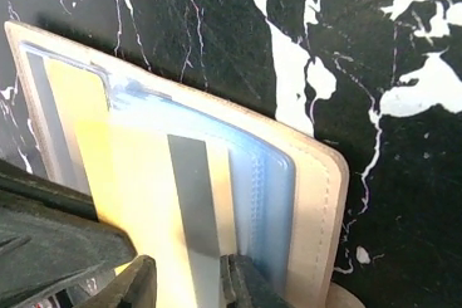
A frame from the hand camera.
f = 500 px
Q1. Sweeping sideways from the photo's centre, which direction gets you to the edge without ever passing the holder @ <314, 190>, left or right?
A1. left

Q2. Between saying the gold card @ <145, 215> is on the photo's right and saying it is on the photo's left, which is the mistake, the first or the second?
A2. the first

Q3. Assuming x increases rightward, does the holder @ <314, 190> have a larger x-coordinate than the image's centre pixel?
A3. yes

